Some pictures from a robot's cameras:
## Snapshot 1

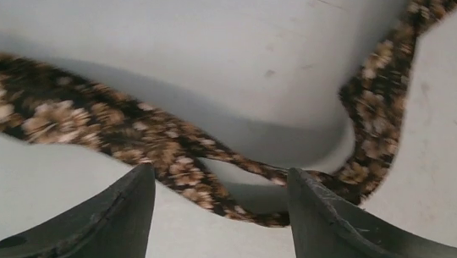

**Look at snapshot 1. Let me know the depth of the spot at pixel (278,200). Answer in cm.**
Depth: 30.6 centimeters.

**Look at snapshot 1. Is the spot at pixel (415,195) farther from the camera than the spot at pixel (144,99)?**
yes

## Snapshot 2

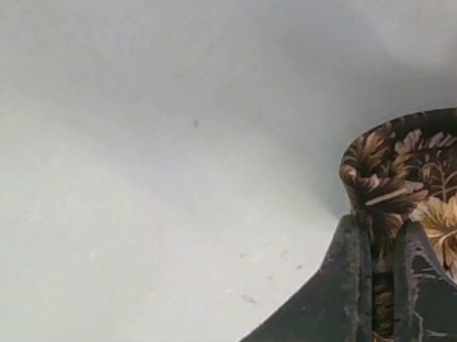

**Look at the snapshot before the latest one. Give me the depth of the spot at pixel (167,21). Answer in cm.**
The camera is 24.7 centimeters from the spot at pixel (167,21).

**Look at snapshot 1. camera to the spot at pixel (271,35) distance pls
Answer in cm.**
27.3 centimeters or so.

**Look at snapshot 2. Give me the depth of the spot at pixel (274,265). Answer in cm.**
It's about 17.4 centimeters away.

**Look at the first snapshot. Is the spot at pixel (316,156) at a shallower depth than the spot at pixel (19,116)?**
no

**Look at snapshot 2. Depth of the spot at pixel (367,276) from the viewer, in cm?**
It's about 10.8 centimeters away.

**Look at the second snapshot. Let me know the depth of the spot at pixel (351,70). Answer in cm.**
Maybe 15.7 centimeters.

